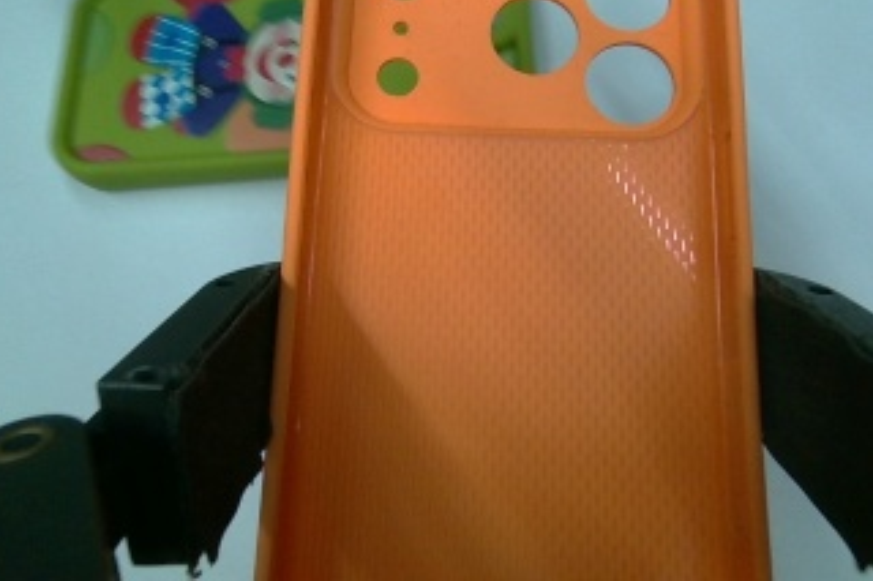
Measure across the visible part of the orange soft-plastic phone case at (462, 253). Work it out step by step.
Actual size ≈ 6.7 cm
Edge pixels: (287, 253), (748, 253)
Size in pixels = 748 - 287 = 461 px
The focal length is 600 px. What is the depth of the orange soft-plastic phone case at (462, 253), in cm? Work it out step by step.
Depth = focal length · actual size / size in pixels = 600 · 6.7 / 461 = 8.7 cm
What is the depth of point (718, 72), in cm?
9.1
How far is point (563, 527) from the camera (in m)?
0.082
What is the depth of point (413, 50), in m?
0.096
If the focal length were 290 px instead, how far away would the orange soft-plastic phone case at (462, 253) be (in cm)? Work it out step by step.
Depth = focal length · actual size / size in pixels = 290 · 6.7 / 461 = 4.2 cm
